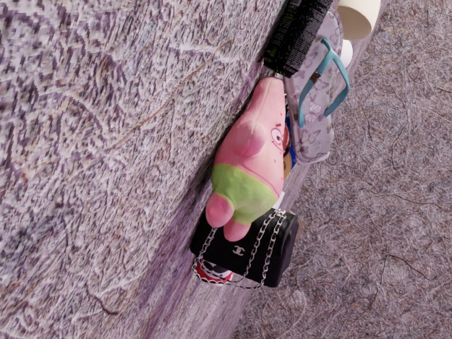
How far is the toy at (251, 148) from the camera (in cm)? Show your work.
Opposite edges: (264, 77), (236, 241)
True size ≈ 22.9 cm
Size in the image = √((264 - 236)² + (241 - 77)²) = 166 px
Focal length ≈ 660 px
Distance from the camera = focal length · true size / size in the image = 660 · 22.9 / 166 = 91.0 cm
